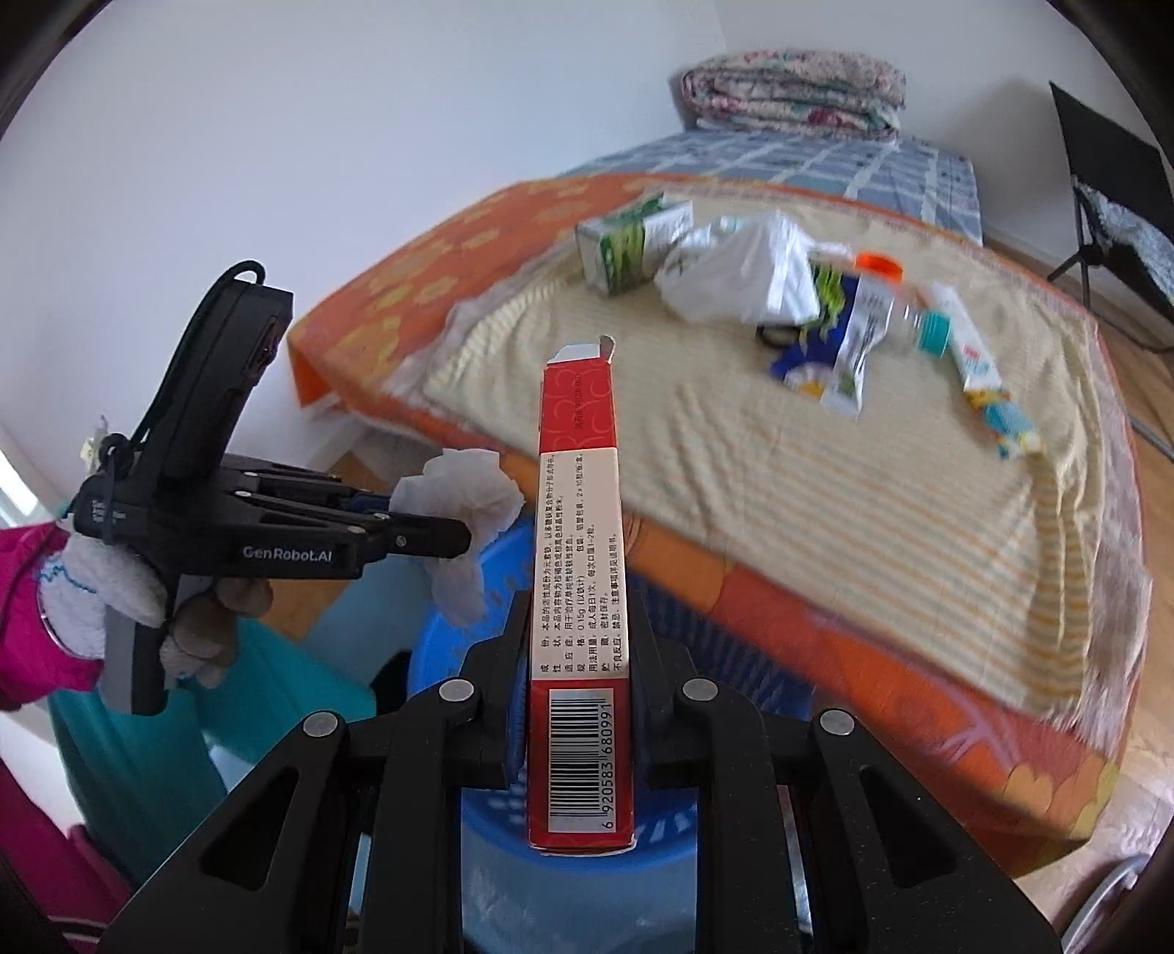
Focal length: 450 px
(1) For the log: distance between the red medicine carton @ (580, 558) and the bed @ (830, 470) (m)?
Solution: roughly 0.182 m
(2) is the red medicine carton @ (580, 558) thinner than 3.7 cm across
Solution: yes
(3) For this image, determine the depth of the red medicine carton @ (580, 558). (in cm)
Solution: roughly 11.0 cm
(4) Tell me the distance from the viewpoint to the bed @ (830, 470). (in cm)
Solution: roughly 22.3 cm
